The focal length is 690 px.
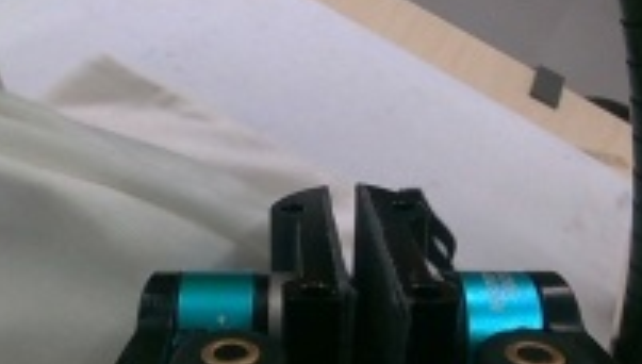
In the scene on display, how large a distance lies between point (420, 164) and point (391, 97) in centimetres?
5.1

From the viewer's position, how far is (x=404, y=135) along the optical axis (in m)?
0.364

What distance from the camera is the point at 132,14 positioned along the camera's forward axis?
379 millimetres

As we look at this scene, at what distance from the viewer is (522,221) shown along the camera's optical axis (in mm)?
344

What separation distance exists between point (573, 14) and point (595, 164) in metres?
2.255

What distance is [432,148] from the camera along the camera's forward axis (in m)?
0.362

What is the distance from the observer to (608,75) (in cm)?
219.8

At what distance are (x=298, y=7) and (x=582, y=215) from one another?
7.85 inches

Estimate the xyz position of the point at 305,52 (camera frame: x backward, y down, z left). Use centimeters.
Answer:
(-39.2, -7.1, 1.0)

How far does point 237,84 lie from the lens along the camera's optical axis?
1.189ft

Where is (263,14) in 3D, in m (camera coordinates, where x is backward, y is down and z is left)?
(-0.409, -0.096, 0.034)

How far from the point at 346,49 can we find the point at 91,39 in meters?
0.141

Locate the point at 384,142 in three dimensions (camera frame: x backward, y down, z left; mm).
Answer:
(-356, -19, -32)

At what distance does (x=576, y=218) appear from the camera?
0.362m

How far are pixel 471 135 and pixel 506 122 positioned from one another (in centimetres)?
3.1

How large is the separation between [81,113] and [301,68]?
0.124m

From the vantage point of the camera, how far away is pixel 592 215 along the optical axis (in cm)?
36.9

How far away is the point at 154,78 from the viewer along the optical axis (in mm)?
347
